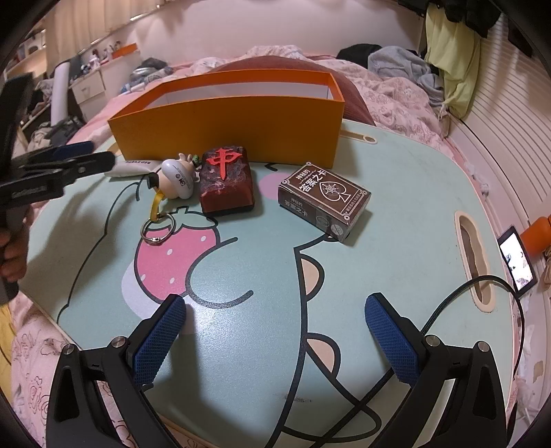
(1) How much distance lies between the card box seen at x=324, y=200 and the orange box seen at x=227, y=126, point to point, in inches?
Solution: 4 inches.
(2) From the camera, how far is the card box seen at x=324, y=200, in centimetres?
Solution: 13 centimetres.
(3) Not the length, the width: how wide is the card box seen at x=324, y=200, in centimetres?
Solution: 6 centimetres.
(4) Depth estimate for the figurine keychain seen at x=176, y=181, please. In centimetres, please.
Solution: 14 centimetres.
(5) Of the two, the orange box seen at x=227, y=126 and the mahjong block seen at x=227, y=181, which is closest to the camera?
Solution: The mahjong block.
